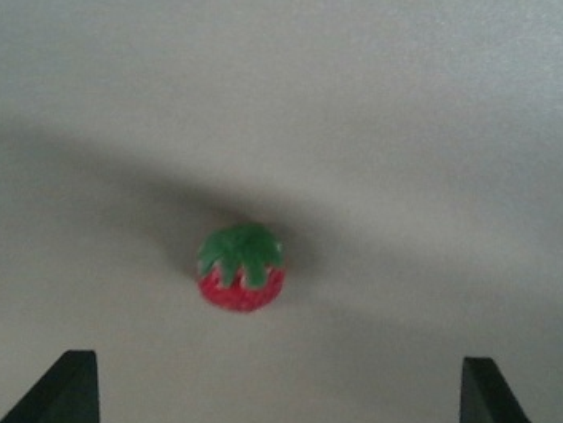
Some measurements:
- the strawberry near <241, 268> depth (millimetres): 206
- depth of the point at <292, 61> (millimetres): 208
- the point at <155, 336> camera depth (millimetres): 244
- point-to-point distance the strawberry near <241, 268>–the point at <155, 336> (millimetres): 59
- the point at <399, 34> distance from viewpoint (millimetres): 203
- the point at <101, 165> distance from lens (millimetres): 222
